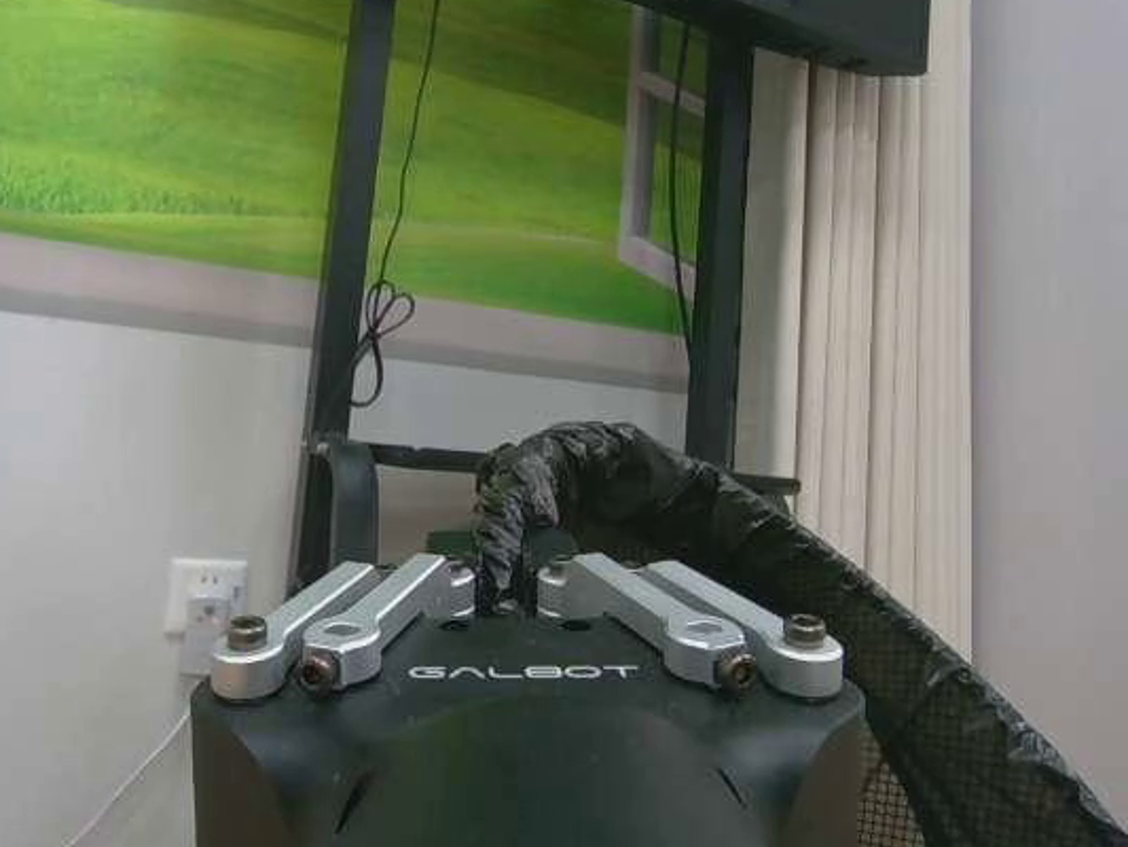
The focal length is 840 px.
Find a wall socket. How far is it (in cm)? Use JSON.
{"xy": [193, 577], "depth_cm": 94.0}
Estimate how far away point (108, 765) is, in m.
0.900
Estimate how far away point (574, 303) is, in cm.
115.7
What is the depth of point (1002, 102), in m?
1.269
